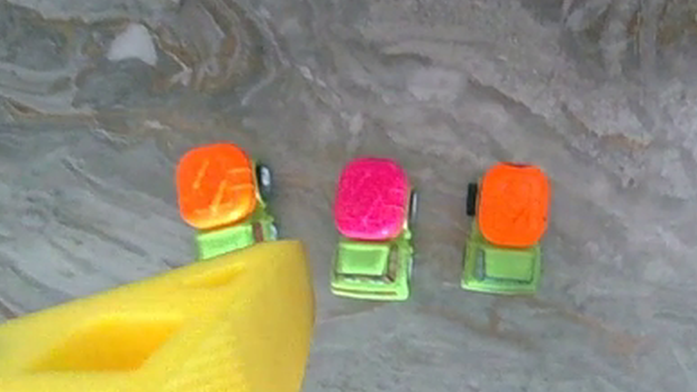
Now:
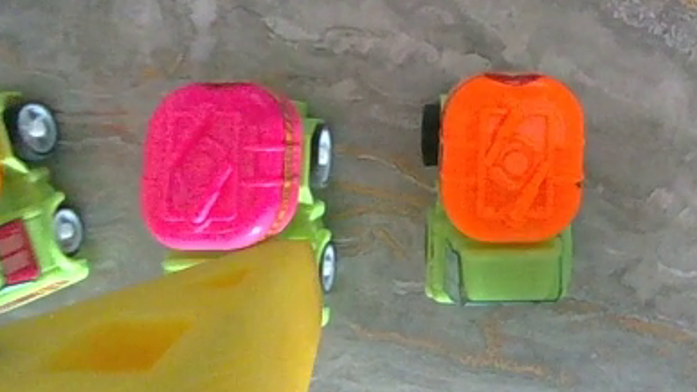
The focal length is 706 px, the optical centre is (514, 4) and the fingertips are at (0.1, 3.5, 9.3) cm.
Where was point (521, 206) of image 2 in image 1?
[517, 225]
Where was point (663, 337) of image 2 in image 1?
[588, 326]
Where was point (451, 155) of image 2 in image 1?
[484, 198]
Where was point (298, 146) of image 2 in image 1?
[407, 194]
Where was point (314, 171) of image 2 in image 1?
[409, 214]
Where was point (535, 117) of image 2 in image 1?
[526, 183]
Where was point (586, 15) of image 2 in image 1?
[556, 143]
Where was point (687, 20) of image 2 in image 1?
[610, 150]
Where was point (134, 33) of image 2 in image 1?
[317, 134]
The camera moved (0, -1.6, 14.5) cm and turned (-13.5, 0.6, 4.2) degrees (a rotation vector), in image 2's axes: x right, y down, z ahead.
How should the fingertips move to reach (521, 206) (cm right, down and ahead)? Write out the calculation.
In image 1: (517, 225)
Lens distortion: small
Corrected for the turn = (517, 225) rotated by (13.5, -0.6, -4.2) degrees = (519, 52)
Disparity in y = 52 − 206 = -154 px
Pixels from centre = 52 − 4 = 48 px
Depth = (focal length × move down − pixels from centre × move ahead) ÷ disparity = (706 × (-1.6) − 48 × 14.5) ÷ (-154) = (-1129.6 − 696) ÷ (-154) = -1825.6 ÷ (-154) = 11.9 cm
Right of the camera = (x − centre x) × depth ÷ focal length = (521 − 514) × 11.9 ÷ 706 = 0.1 cm
Down from the camera = (y − centre y) × depth ÷ focal length = (206 − 4) × 11.9 ÷ 706 = 3.4 cm
From the fingertips = (right, down, depth) − fingertips = (0.1, 3.4, 11.9) − (0.1, 3.5, 9.3) = (0.0, -0.1, 2.6) cm
Between the fingers? no
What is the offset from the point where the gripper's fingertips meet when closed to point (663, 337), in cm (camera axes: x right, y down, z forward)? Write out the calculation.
In image 1: (588, 326)
Lens distortion: small
Corrected for the turn = (588, 326) rotated by (13.5, -0.6, -4.2) degrees = (591, 136)
Disparity in y = 136 − 337 = -201 px
Pixels from centre = 136 − 4 = 132 px
Depth = (focal length × move down − pixels from centre × move ahead) ÷ disparity = (706 × (-1.6) − 132 × 14.5) ÷ (-201) = (-1129.6 − 1914) ÷ (-201) = -3043.6 ÷ (-201) = 15.1 cm
Right of the camera = (x − centre x) × depth ÷ focal length = (663 − 514) × 15.1 ÷ 706 = 3.2 cm
Down from the camera = (y − centre y) × depth ÷ focal length = (337 − 4) × 15.1 ÷ 706 = 7.1 cm
From the fingertips = (right, down, depth) − fingertips = (3.2, 7.1, 15.1) − (0.1, 3.5, 9.3) = (3.1, 3.6, 5.8) cm
Between the fingers? no
